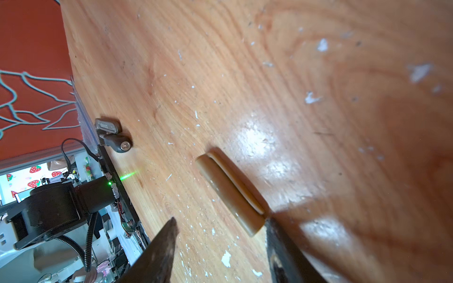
<question>Is the tan cap seen at (x=228, y=191) inside 1.5 in of the manipulator's finger tips? (Y/N)</question>
<answer>Y</answer>
